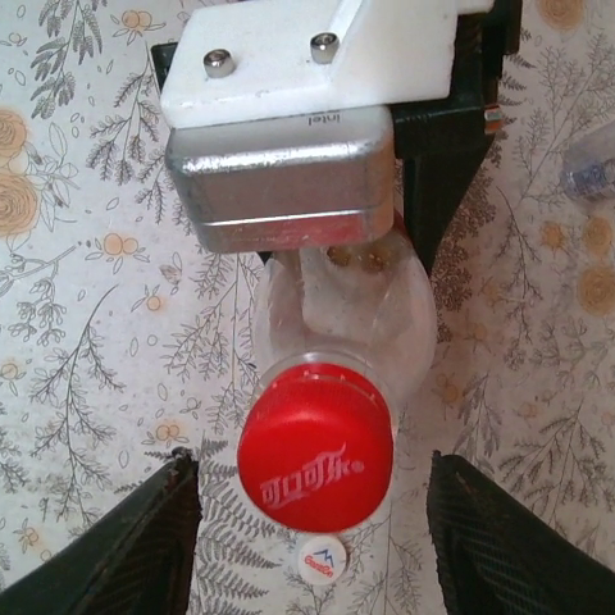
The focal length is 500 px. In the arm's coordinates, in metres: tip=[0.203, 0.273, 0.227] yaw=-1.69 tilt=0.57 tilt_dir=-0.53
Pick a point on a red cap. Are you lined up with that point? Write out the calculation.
Red cap: at (317, 438)
Going straight down, the gripper lands at: (313, 479)
Error right in the picture ≈ -0.001 m
Error up in the picture ≈ 0.009 m
Picture right, in the arm's axes = (cos(yaw), sin(yaw)) = (cos(-1.69), sin(-1.69)) = (-0.119, -0.993)
Picture up, in the arm's axes = (-sin(yaw), cos(yaw)) = (0.993, -0.119)
Move = error right × picture right + error up × picture up = -0.001 × (-0.119, -0.993) + 0.009 × (0.993, -0.119) = (0.009, 0.000) m
Target = tip + move = (0.203, 0.273) + (0.009, 0.000) = (0.212, 0.273) m
Distance to move = √(0.009² + 0.000²) = 0.009 m
Lined up (within 0.02 m)? 0.009 < 0.02, so yes
